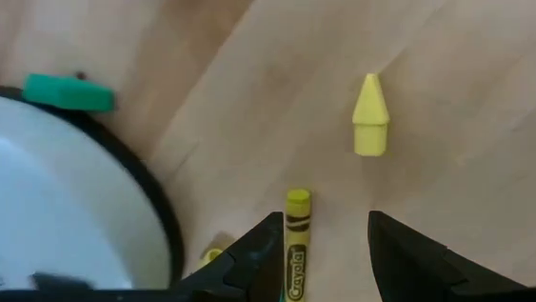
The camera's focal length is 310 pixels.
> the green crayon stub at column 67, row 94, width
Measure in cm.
1 cm.
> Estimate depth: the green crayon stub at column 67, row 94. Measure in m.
0.09 m.
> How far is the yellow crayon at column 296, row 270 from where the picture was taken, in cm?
12 cm.
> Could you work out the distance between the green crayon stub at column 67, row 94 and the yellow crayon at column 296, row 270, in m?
0.10 m.
